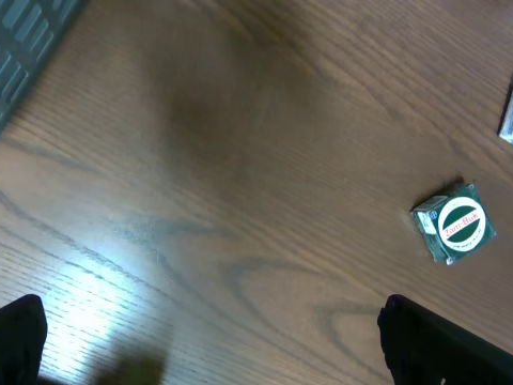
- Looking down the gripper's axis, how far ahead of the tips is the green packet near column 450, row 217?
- approximately 23.4 centimeters
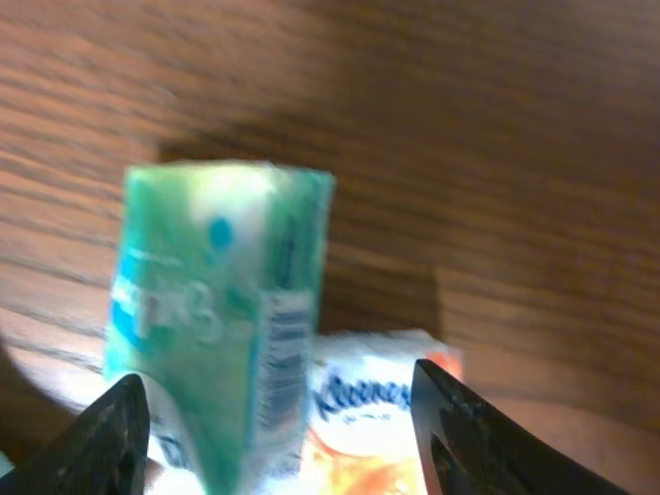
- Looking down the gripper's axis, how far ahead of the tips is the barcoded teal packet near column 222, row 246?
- approximately 1.3 centimeters
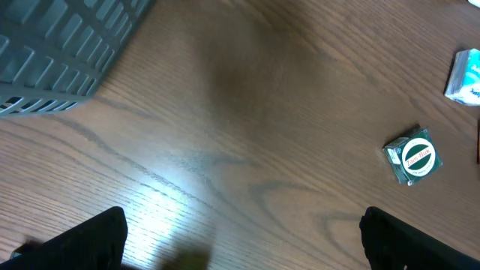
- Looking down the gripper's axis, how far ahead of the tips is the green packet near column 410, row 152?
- approximately 23.4 centimeters
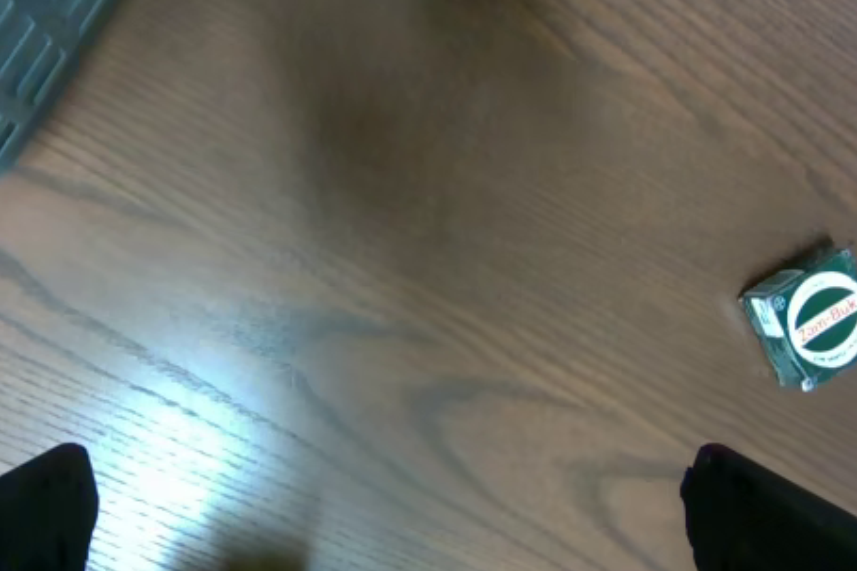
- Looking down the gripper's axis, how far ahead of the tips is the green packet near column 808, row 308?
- approximately 23.4 centimeters
